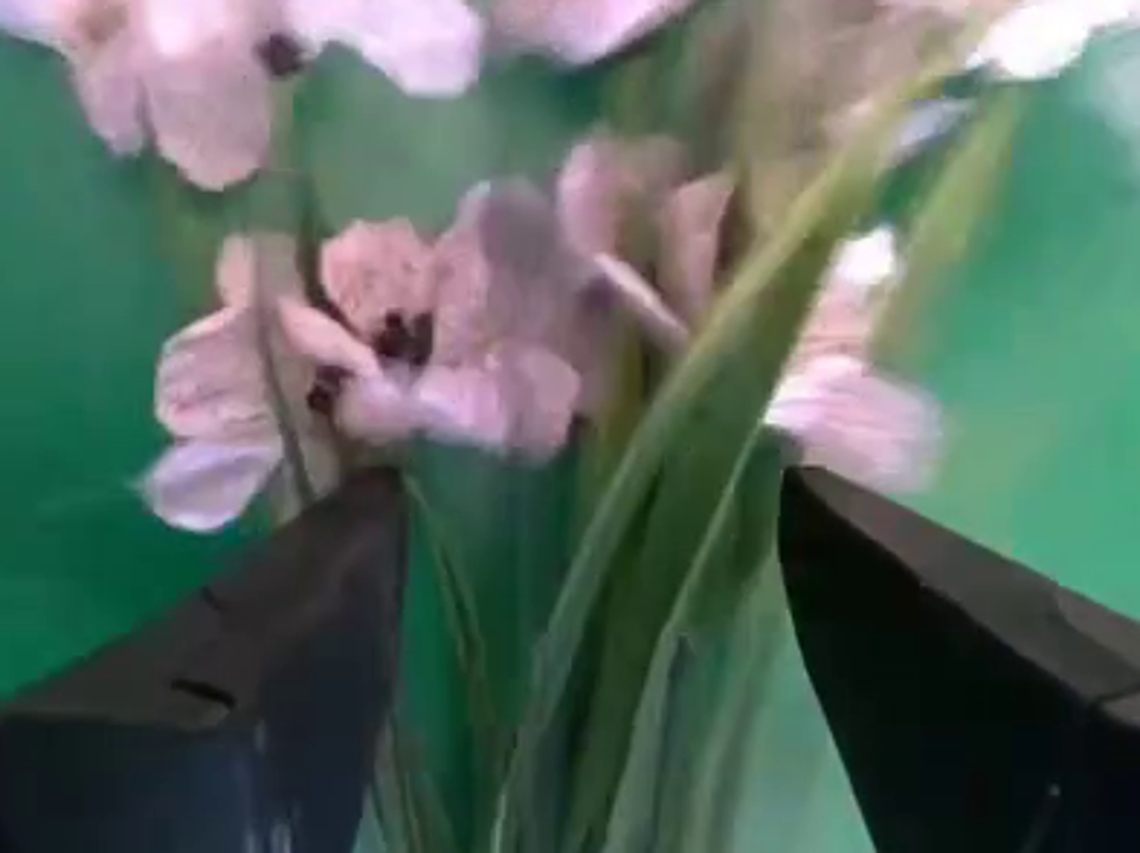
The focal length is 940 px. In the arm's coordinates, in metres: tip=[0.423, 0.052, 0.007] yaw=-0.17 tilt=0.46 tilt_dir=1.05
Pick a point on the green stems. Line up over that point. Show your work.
Green stems: at (596, 671)
Going straight down, the gripper lands at: (589, 522)
Error right in the image ≈ 0.001 m
Error up in the image ≈ -0.017 m
Image right, in the arm's axes = (cos(yaw), sin(yaw)) = (cos(-0.17), sin(-0.17)) = (0.986, -0.169)
Image up, in the arm's axes = (-sin(yaw), cos(yaw)) = (0.169, 0.986)
Move = error right × image right + error up × image up = 0.001 × (0.986, -0.169) + (-0.017) × (0.169, 0.986) = (-0.002, -0.017) m
Goal = tip + move = (0.423, 0.052) + (-0.002, -0.017) = (0.421, 0.035) m
Length of the move = √((-0.002)² + (-0.017)²) = 0.017 m
Lined up before the move (within 0.02 m)? 0.017 < 0.02, so yes
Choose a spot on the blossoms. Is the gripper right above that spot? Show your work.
Blossoms: at (387, 352)
Going straight down, the gripper lands at: (589, 522)
Error right in the image ≈ -0.024 m
Error up in the image ≈ 0.019 m
Image right, in the arm's axes = (cos(yaw), sin(yaw)) = (cos(-0.17), sin(-0.17)) = (0.986, -0.169)
Image up, in the arm's axes = (-sin(yaw), cos(yaw)) = (0.169, 0.986)
Move = error right × image right + error up × image up = -0.024 × (0.986, -0.169) + 0.019 × (0.169, 0.986) = (-0.020, 0.023) m
Goal = tip + move = (0.423, 0.052) + (-0.020, 0.023) = (0.403, 0.075) m
Length of the move = √((-0.020)² + 0.023²) = 0.030 m
Lined up (within 0.02 m)? 0.030 ≥ 0.02, so no
